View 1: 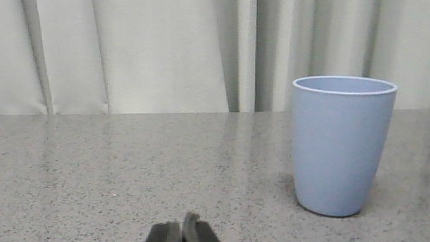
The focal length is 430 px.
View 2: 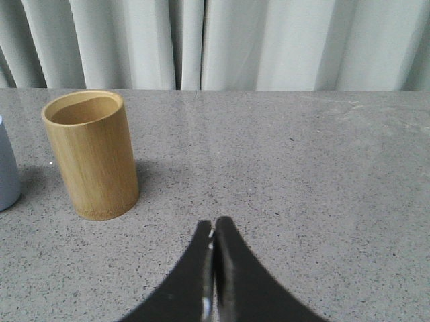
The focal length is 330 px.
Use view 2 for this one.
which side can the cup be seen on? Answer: Left.
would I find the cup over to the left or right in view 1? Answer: Right.
